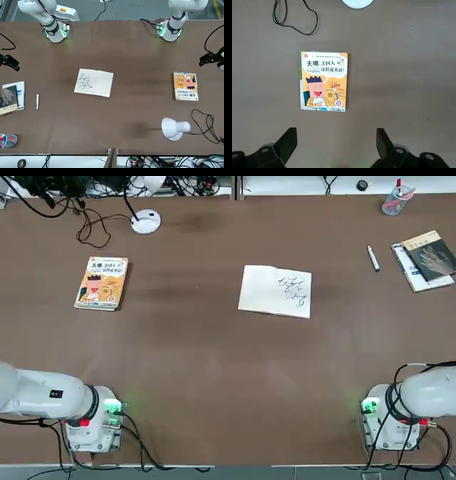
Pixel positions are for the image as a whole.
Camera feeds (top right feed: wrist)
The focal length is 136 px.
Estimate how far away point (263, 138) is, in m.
0.625
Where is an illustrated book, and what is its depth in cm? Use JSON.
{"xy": [324, 84], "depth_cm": 53.6}
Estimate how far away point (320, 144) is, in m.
0.633
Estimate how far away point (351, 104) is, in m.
0.583
